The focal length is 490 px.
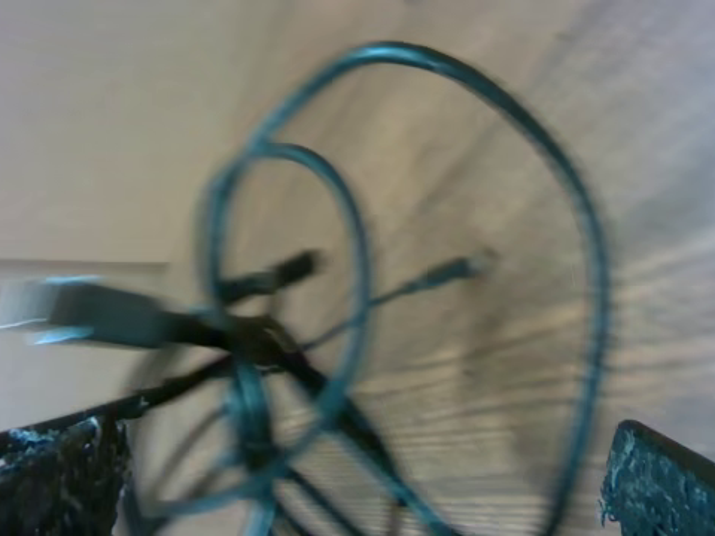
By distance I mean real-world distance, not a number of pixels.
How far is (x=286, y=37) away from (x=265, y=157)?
12.4 cm

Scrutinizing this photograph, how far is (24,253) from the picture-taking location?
0.862 meters

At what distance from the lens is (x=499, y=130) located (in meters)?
0.251

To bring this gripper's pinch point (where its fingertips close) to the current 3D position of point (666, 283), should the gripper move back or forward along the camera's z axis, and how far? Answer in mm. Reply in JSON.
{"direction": "forward", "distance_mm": 86}

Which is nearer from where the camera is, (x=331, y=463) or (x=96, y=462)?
(x=96, y=462)

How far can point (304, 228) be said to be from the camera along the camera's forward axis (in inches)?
17.91

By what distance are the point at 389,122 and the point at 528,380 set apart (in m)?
0.196

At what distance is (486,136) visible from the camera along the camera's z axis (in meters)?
0.259

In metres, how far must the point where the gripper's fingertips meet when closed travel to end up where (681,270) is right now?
0.148

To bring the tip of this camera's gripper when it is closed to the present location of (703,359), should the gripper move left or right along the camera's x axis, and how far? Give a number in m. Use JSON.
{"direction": "right", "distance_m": 0.123}

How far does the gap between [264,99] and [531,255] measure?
0.397 metres

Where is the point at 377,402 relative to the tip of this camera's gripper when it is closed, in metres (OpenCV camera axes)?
(0.012, 0.064, 0.258)

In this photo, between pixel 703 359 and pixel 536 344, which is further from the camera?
pixel 536 344

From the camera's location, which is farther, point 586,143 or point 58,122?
point 58,122

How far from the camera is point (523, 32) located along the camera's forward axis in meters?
0.237

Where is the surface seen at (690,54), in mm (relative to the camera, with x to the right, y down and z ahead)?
(123, -79, 172)

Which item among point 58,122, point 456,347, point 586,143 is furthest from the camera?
point 58,122

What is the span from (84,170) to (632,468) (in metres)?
0.742

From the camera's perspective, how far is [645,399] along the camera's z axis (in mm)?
189

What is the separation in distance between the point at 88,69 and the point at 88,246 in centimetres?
44.4

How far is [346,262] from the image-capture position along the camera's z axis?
0.387m

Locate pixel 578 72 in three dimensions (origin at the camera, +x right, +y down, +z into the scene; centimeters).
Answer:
(9.9, -8.8, 21.2)

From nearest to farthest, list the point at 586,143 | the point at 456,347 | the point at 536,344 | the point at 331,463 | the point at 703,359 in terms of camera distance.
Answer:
the point at 703,359 < the point at 586,143 < the point at 536,344 < the point at 456,347 < the point at 331,463

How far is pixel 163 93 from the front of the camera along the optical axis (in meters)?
0.564

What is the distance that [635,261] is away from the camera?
19.2 cm

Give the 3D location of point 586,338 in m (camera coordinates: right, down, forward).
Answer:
(0.102, 0.031, 0.211)

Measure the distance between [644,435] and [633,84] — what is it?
16.2 centimetres
